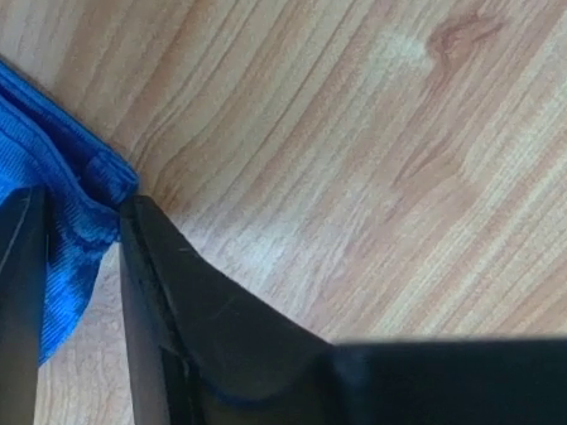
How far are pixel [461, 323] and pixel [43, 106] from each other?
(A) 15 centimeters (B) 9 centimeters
B
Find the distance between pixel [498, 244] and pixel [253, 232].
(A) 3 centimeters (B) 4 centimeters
B
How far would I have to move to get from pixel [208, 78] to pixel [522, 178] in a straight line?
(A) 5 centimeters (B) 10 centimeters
A
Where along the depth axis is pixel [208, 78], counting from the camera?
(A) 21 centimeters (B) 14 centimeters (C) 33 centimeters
B
